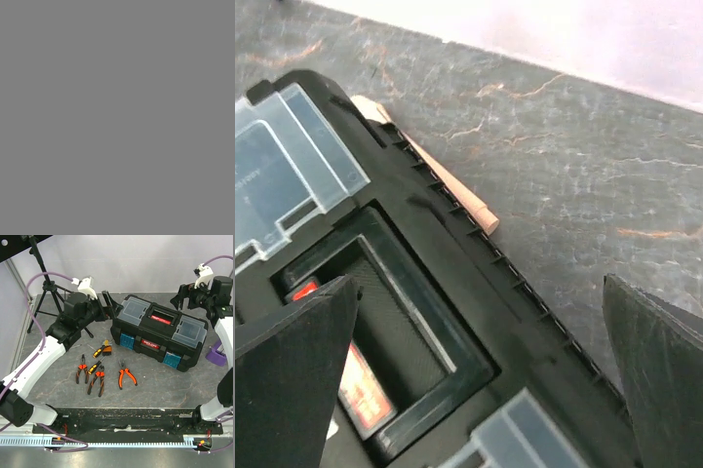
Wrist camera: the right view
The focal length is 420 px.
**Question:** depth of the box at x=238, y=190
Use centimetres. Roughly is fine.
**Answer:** 27 centimeters

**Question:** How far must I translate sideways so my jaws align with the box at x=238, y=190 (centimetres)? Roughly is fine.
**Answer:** Left by 16 centimeters

